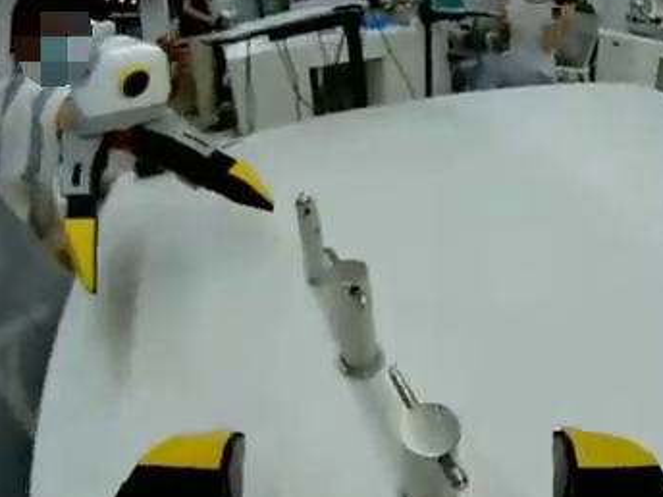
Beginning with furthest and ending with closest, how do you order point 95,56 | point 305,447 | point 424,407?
point 95,56
point 305,447
point 424,407

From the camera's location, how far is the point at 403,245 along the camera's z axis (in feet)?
1.00

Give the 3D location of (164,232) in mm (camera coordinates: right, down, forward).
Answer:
(-166, -16, 382)

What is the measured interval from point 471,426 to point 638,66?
138.50 inches

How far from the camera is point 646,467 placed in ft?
0.21

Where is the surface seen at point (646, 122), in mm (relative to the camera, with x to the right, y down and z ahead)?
(517, -219, 509)

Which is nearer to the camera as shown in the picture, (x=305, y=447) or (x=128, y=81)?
(x=305, y=447)

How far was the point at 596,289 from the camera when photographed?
23.0 cm

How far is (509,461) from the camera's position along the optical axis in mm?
152

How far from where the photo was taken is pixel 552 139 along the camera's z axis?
0.46 metres

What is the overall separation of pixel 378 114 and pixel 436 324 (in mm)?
455

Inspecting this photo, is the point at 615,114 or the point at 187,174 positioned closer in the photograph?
the point at 187,174

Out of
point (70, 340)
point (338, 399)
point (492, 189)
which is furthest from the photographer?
point (492, 189)

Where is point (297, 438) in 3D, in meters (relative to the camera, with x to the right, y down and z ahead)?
(-0.018, 0.092, 0.184)

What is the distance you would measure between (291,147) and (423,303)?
0.34 metres

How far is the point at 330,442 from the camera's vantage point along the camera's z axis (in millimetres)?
180

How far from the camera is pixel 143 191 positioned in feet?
1.60

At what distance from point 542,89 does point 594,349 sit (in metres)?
0.67

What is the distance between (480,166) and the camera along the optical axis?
40.7cm

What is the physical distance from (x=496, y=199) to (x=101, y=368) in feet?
1.15

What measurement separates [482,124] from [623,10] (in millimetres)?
5470

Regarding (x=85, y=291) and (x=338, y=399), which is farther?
(x=85, y=291)

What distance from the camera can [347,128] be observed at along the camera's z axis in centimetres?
56.5
